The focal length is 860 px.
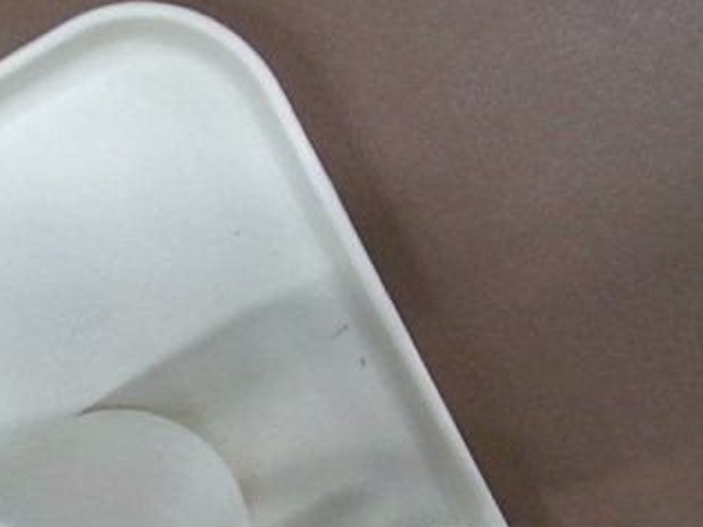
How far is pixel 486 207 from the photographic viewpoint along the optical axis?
0.189 meters

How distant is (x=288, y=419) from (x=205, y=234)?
46 millimetres

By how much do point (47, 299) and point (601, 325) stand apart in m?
0.124

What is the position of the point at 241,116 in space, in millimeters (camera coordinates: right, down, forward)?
(-24, -32, 185)

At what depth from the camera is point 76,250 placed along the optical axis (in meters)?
0.191

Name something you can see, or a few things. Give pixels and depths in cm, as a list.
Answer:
- tray [30,225]: 19.0 cm

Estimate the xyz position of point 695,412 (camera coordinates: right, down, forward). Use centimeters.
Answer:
(7.5, 3.3, 19.4)

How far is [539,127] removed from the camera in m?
0.186

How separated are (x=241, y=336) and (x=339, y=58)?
0.065m

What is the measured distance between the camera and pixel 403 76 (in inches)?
7.31

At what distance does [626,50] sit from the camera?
184mm

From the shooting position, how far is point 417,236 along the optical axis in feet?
0.625

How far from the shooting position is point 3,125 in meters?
0.187

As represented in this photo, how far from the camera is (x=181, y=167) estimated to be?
7.36 inches
